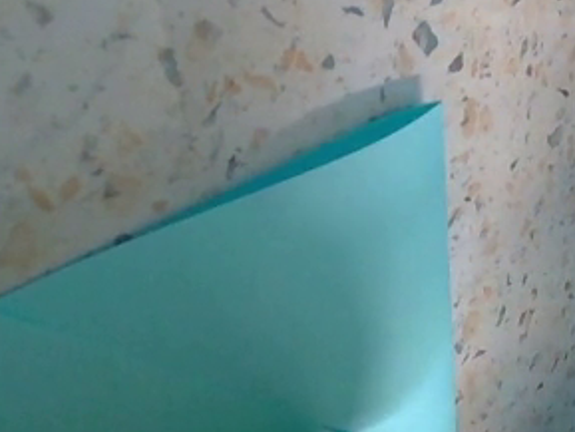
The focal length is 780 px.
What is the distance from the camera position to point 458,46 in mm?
96

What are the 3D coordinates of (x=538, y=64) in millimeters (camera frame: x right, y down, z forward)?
(37, -22, 111)

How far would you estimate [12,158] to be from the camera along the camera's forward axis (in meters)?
0.06

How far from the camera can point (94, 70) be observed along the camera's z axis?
65mm

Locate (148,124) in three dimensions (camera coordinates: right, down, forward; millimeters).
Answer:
(-12, -8, 69)

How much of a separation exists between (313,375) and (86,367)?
2.9 centimetres

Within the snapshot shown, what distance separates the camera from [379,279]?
94mm

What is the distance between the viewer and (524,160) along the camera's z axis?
0.12m

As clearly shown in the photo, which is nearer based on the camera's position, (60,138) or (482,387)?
(60,138)

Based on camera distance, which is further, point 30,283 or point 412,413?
point 412,413

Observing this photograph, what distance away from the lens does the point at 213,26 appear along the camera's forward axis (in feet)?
0.23

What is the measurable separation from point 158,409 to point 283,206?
2.3 centimetres

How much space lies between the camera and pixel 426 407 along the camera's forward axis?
0.359 ft

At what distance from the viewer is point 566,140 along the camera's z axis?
0.12 meters

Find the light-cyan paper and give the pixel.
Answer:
[205, 327]

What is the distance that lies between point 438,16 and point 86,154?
47 millimetres

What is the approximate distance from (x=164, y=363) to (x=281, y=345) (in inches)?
0.58

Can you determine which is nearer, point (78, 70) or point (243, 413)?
point (78, 70)
